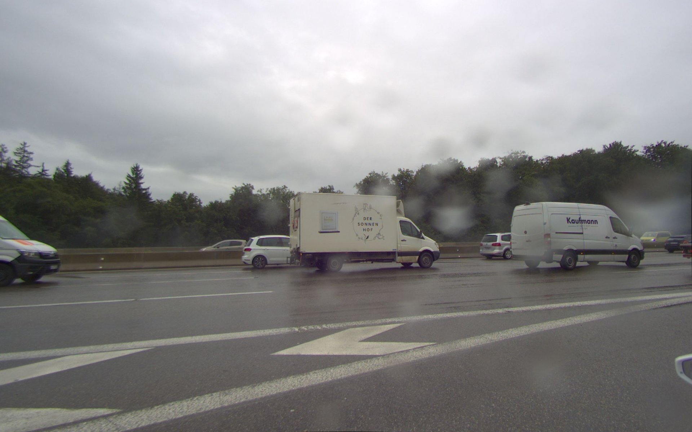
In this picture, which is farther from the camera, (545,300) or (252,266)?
(252,266)

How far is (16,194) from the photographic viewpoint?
6078 centimetres

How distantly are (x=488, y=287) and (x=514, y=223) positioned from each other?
7.54 meters

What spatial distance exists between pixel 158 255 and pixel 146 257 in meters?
0.52

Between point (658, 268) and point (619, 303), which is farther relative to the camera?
point (658, 268)

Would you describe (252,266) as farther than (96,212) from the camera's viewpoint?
No

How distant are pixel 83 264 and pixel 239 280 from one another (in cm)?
758

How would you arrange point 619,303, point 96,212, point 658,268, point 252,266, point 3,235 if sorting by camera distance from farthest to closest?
point 96,212 > point 252,266 > point 658,268 > point 3,235 > point 619,303

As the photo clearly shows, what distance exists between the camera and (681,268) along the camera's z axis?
1257 cm

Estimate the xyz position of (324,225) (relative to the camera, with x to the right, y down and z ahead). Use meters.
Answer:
(-0.99, 0.26, 14.31)

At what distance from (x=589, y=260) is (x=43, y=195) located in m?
80.3

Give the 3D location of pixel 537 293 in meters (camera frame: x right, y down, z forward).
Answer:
(7.21, 2.77, 13.54)

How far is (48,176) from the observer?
6770 centimetres

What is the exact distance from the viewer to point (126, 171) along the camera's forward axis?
262 ft

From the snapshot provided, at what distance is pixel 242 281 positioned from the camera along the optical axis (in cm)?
1691

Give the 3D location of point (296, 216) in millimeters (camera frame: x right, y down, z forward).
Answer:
(-2043, -59, 13971)

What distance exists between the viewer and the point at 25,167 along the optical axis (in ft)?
239

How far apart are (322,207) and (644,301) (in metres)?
10.3

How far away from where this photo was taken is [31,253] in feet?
38.0

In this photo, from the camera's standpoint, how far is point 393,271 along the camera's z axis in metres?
15.4

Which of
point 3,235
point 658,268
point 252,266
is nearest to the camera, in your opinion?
point 3,235

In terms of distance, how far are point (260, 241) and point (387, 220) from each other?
6394mm

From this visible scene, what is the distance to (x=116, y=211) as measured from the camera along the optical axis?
77.6 metres
